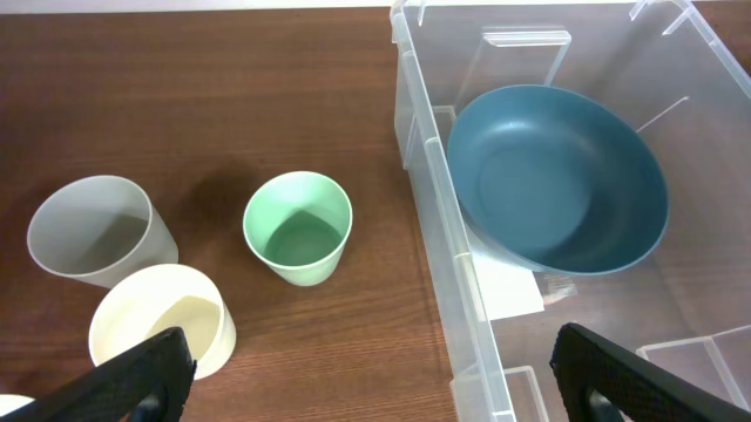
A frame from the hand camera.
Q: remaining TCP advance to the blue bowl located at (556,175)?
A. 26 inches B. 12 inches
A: B
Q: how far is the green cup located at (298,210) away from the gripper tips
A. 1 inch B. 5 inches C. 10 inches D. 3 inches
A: C
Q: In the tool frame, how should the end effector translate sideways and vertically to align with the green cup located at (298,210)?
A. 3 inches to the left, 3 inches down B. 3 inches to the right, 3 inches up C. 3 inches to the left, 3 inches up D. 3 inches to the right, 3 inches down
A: A
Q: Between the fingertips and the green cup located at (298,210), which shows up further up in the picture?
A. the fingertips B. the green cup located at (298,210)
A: B
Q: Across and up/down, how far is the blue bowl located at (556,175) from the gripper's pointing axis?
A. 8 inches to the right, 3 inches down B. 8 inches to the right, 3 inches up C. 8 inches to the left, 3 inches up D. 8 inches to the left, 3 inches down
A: A
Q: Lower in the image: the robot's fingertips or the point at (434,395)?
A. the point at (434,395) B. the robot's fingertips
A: A
